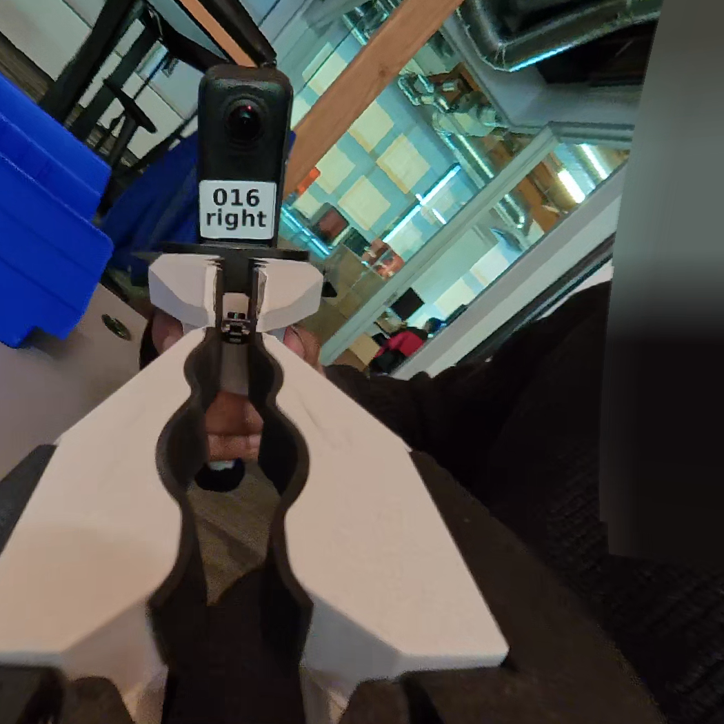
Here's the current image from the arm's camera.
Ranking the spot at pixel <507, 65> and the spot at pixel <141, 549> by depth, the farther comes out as the spot at pixel <507, 65>.
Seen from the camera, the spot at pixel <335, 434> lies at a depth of 0.10 m.
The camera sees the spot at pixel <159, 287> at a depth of 0.18 m.
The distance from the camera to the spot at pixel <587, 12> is 3.39 m.
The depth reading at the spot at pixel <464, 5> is 3.82 m.
